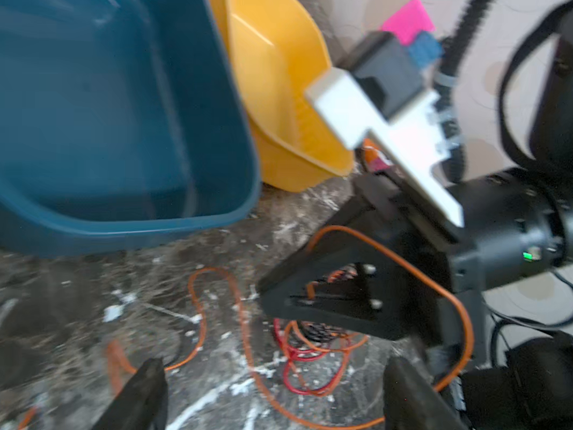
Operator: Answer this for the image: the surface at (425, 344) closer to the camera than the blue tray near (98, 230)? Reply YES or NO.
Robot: NO
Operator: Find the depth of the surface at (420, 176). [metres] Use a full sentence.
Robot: The range from the camera to the surface at (420, 176) is 0.17 metres.
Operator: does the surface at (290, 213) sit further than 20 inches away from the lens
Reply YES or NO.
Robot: NO
